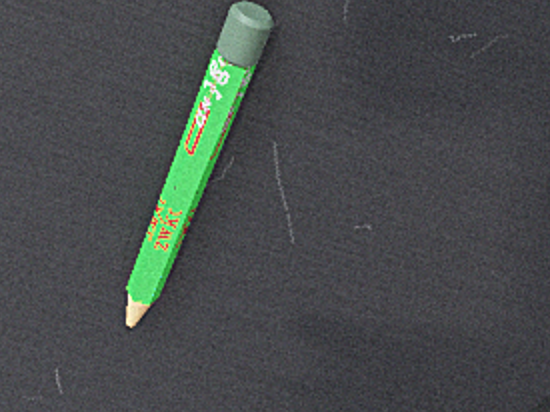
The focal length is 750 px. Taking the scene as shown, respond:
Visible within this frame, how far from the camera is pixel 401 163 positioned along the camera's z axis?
184mm

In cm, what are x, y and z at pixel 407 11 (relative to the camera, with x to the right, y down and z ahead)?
(2.7, -4.0, 15.9)

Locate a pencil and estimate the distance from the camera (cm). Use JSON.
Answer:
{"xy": [199, 151], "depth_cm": 17.1}

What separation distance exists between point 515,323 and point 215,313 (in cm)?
8.9

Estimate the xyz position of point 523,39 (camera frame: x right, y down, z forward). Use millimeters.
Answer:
(52, -35, 163)

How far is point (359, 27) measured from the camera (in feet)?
0.529

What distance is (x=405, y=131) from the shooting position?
0.584ft

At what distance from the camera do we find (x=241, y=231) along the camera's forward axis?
199mm

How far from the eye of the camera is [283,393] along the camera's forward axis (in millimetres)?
246

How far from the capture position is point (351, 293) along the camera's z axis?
0.214 metres

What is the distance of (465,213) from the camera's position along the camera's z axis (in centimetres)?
19.4

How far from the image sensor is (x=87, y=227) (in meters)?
0.198
